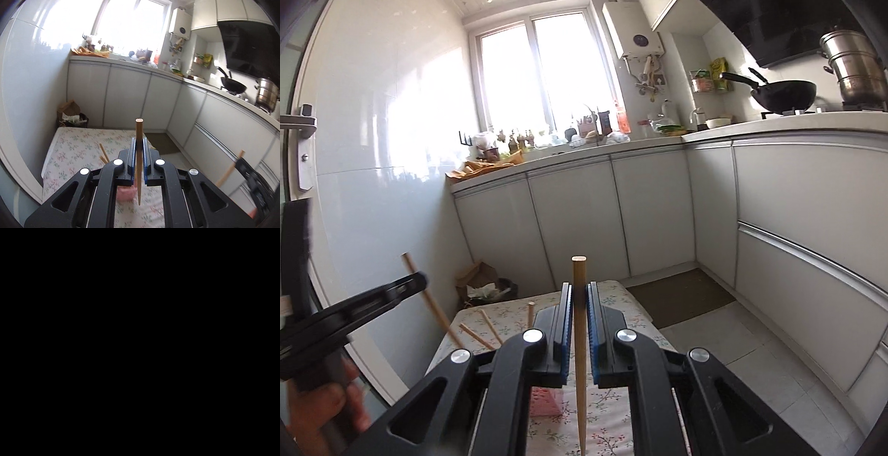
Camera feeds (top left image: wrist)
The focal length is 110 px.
The brown paper bag at (69, 108) is how far from the camera?
A) 75 centimetres
B) 28 centimetres
C) 46 centimetres
Answer: A
Estimate how far from the lens pixel (124, 194) is.
A) 13 centimetres
B) 7 centimetres
C) 27 centimetres
Answer: C
Which object lies further away from the lens, the waste bin at (82, 117) or the floral-clothed desk at (73, 140)?
A) the floral-clothed desk
B) the waste bin
Answer: B
